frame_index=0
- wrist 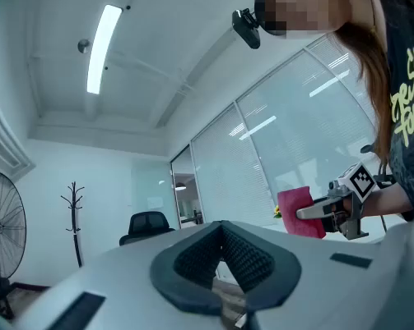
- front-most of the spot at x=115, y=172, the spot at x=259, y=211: the spot at x=259, y=211
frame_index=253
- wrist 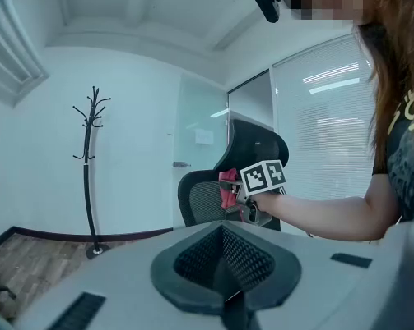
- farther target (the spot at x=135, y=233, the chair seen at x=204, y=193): the spot at x=135, y=233
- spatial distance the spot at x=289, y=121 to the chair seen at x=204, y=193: 1.26 m
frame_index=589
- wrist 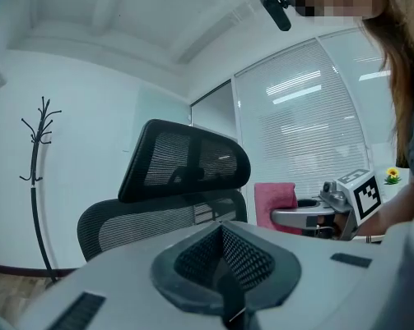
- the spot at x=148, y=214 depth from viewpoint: 0.29 m
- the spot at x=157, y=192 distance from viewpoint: 0.25 m
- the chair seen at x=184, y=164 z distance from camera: 0.30 m
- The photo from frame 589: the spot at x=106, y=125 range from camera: 1.17 m
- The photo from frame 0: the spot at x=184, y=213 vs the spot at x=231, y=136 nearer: the spot at x=231, y=136
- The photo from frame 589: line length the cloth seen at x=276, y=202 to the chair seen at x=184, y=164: 0.21 m
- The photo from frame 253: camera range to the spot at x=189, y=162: 1.71 m
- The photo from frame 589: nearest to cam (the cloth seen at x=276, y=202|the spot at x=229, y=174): the cloth seen at x=276, y=202
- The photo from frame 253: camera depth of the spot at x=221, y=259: 0.08 m
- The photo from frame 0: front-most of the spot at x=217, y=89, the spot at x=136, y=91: the spot at x=217, y=89
